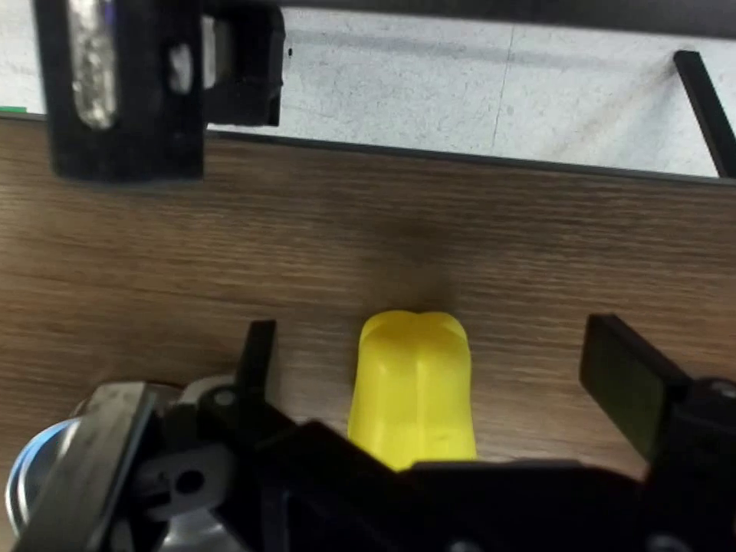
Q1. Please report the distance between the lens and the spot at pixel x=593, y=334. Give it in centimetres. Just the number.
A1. 15.9

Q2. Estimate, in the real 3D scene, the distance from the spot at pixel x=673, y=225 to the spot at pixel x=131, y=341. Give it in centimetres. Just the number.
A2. 20.4

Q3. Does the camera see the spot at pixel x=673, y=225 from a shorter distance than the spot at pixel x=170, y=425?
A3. Nope

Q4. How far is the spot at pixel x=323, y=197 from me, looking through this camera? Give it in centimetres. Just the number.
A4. 19.6

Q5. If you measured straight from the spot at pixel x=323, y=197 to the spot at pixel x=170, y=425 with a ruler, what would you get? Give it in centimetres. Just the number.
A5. 10.5

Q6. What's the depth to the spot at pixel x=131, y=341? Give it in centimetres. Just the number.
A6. 21.8

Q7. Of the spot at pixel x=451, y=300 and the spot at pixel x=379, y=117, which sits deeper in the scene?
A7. spot at pixel x=379, y=117

